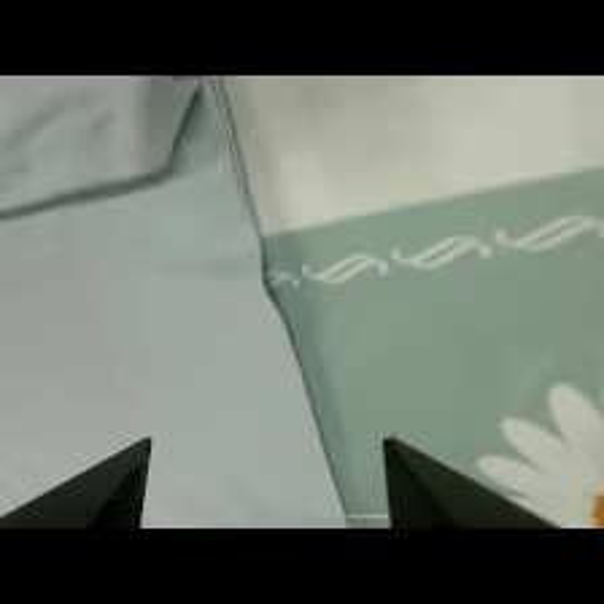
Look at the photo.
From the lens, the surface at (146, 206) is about 0.263 meters away.
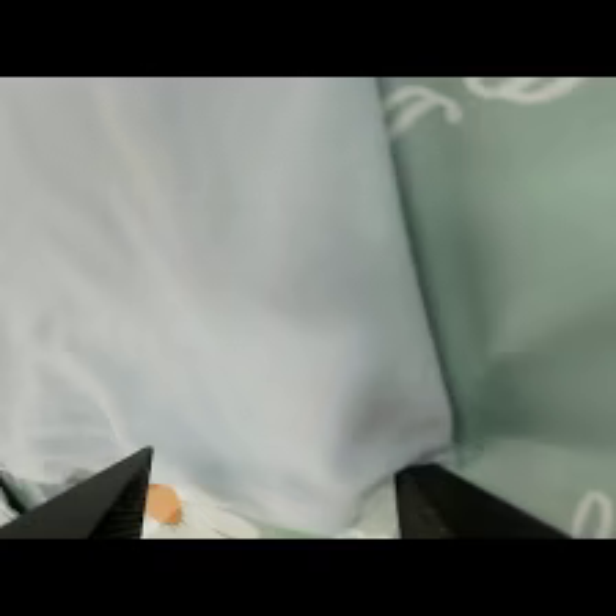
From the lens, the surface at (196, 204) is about 0.171 meters away.
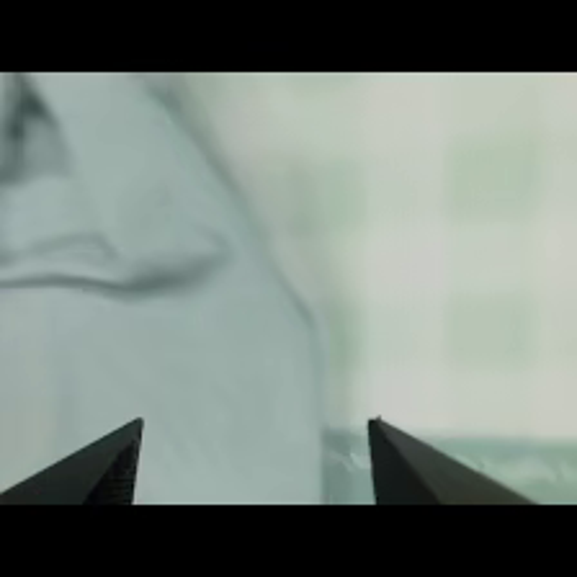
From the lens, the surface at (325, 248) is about 0.318 meters away.
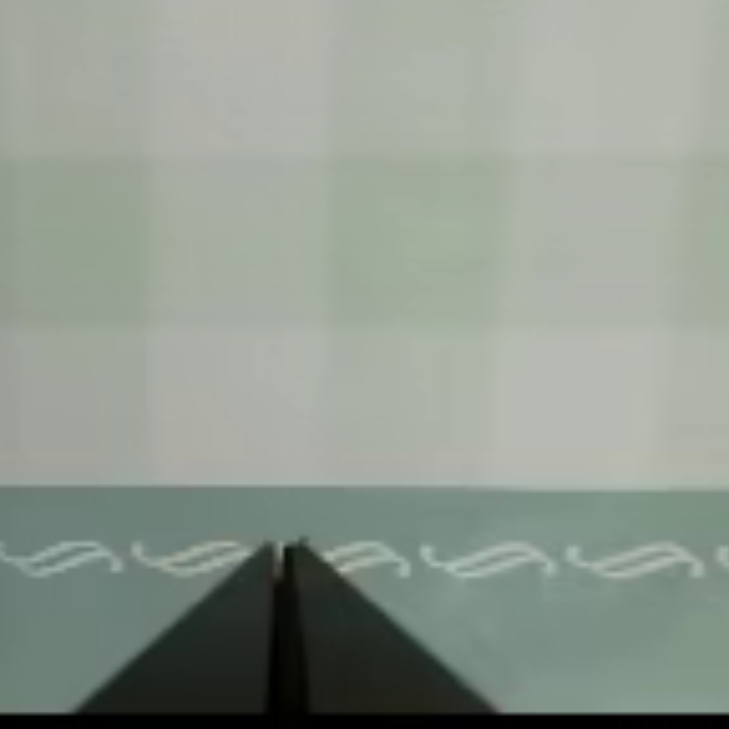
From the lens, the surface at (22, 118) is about 0.259 meters away.
